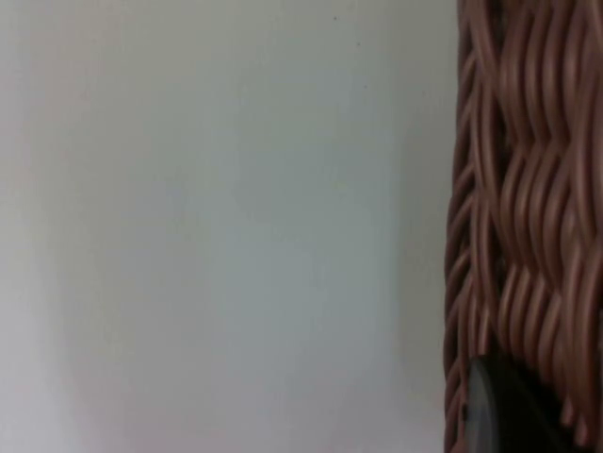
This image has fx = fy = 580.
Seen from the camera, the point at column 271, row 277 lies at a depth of 26.9cm.
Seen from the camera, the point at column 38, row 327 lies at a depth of 23.0cm.
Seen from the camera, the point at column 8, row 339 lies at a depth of 22.6cm.
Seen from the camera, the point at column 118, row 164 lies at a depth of 23.1cm.
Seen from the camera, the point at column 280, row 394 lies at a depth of 28.3cm.
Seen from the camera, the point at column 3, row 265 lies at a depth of 22.1cm.
